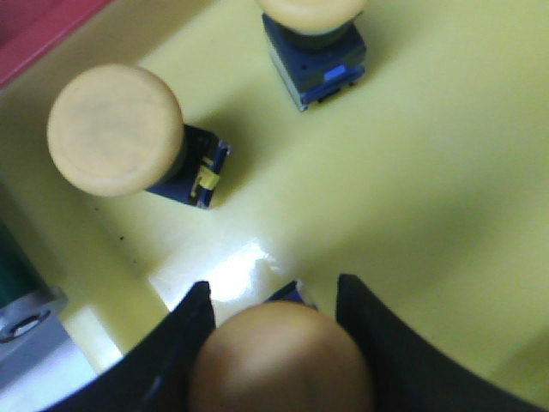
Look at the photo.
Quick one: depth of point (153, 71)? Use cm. Approx. 20.0 cm.
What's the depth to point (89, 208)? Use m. Approx. 0.190 m.
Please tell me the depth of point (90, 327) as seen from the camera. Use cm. Approx. 15.8 cm.
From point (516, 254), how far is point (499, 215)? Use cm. Approx. 1.7 cm.
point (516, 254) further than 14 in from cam No.
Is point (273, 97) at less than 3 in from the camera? No.
